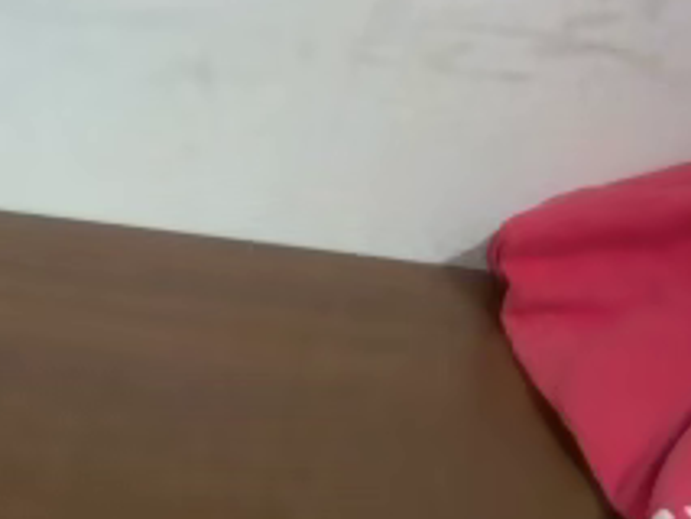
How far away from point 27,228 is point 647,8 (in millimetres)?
355

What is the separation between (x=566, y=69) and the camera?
0.592 metres

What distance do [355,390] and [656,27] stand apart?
0.250m

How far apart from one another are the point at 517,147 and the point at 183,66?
0.189 m

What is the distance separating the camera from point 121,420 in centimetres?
44.4

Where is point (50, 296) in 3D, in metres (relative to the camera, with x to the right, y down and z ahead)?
(-0.155, 0.019, 0.535)

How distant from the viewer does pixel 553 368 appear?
51.5 cm

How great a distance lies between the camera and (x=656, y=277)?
21.71 inches

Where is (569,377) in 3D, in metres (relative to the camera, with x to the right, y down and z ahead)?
(0.098, 0.054, 0.502)

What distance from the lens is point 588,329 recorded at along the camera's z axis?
532 mm

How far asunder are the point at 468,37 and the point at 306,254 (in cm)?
14.8

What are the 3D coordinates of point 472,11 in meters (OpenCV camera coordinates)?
(0.062, -0.129, 0.580)

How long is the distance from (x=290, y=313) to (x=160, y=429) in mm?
133

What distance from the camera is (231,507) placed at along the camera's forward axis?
399mm

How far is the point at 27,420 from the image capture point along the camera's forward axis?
43.2 centimetres

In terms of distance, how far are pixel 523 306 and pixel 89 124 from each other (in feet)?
0.861

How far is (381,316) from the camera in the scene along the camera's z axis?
0.567 meters

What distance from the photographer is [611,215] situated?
22.50 inches
